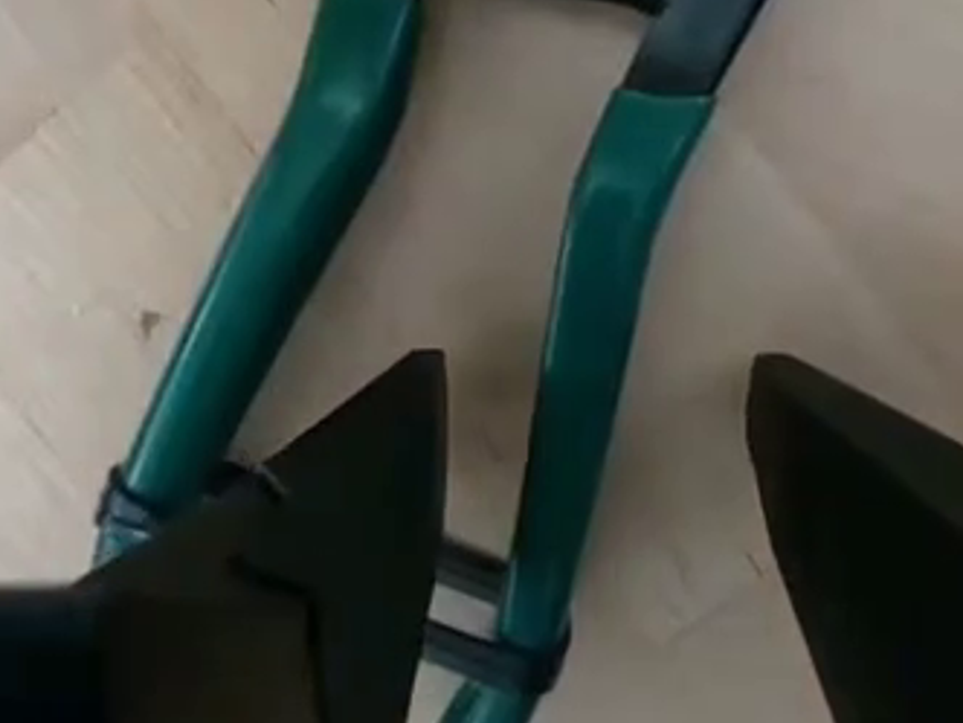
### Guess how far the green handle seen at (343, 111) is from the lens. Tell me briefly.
Roughly 100 millimetres from the viewpoint.

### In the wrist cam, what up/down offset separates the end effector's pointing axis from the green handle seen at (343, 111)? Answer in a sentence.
I'd say 33 millimetres up.

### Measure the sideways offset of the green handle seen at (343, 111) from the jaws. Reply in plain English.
30 millimetres to the left to line up with the green handle seen at (343, 111).

